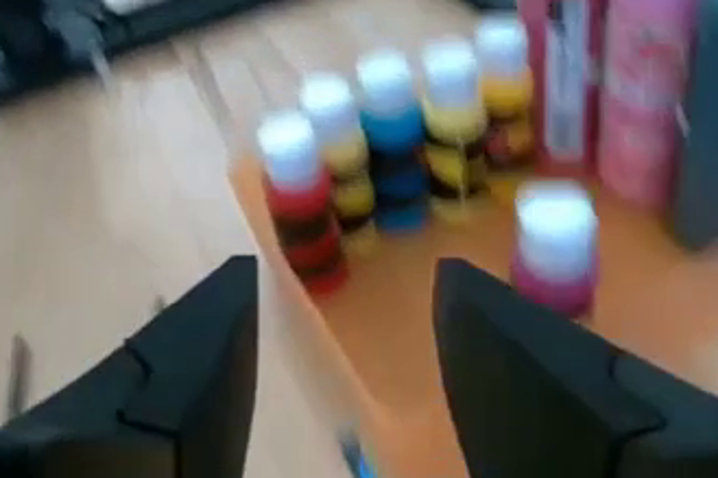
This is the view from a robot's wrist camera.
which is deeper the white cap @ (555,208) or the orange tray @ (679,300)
The orange tray
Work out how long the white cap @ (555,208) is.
3.8 centimetres
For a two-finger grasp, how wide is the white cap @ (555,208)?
2.6 centimetres
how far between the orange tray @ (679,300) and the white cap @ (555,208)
12.4 centimetres
